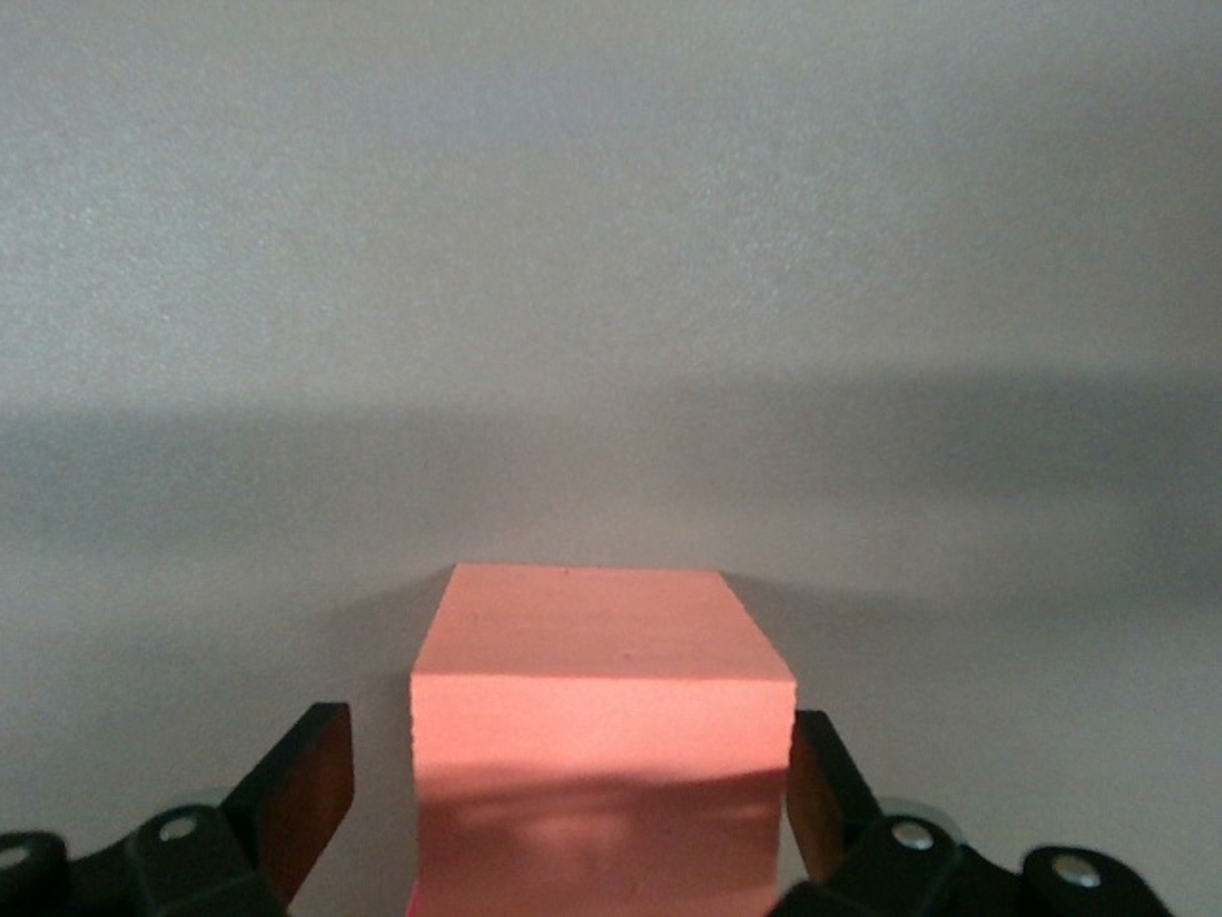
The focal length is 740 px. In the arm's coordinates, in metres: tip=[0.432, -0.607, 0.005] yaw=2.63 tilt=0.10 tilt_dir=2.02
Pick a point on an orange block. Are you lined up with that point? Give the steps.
Orange block: at (604, 711)
Spot straight below the gripper: (570, 746)
Offset right in the image ≈ 0.005 m
Offset up in the image ≈ 0.030 m
Image right, in the arm's axes = (cos(yaw), sin(yaw)) = (cos(2.63), sin(2.63)) = (-0.872, 0.490)
Image up, in the arm's axes = (-sin(yaw), cos(yaw)) = (-0.490, -0.872)
Move = offset right × image right + offset up × image up = 0.005 × (-0.872, 0.490) + 0.030 × (-0.490, -0.872) = (-0.019, -0.024) m
Goal = tip + move = (0.432, -0.607) + (-0.019, -0.024) = (0.413, -0.631) m
Length of the move = √((-0.019)² + (-0.024)²) = 0.031 m
Lined up (within 0.02 m)? 0.031 ≥ 0.02, so no
